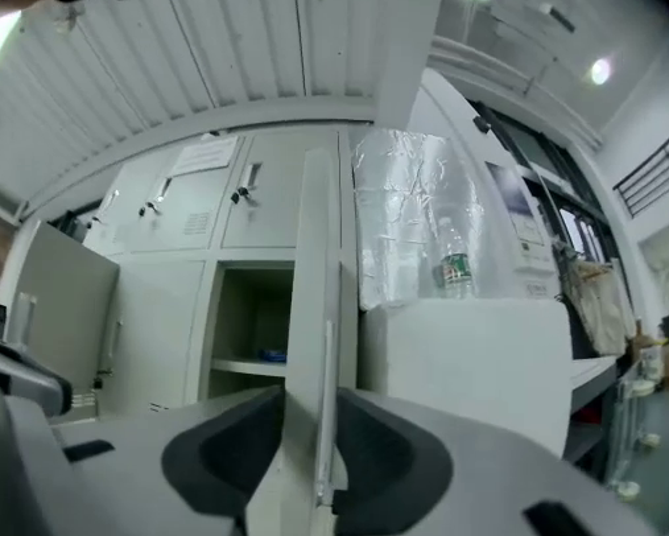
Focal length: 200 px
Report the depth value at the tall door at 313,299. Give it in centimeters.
Around 11.3 cm

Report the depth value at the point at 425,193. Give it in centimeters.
Around 56.5 cm

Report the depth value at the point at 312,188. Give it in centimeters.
Around 14.0 cm

